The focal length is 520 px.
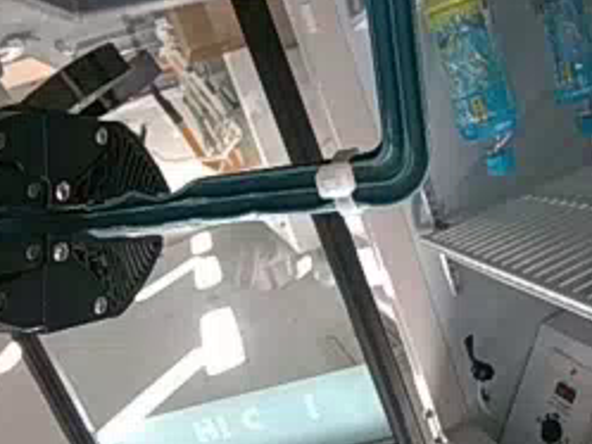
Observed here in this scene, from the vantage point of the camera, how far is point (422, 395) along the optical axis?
77.4cm

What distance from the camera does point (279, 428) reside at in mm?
874

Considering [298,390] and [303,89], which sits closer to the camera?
[303,89]

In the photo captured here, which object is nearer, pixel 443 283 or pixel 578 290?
pixel 578 290

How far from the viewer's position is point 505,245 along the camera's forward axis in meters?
0.57

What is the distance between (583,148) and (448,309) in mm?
307

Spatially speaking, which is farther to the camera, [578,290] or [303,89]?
[303,89]

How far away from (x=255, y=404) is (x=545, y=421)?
0.45 meters

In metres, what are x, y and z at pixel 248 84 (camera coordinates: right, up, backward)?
(-0.063, 0.188, -0.706)

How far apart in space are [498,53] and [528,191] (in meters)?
0.27

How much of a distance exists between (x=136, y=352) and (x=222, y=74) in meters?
0.47

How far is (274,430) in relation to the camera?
87.6 cm

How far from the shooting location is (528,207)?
0.66 meters

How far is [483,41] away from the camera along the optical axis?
505 millimetres

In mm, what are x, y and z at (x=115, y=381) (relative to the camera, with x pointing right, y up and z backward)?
(-299, -266, -875)

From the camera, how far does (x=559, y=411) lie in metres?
0.69

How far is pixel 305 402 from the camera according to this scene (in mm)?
859
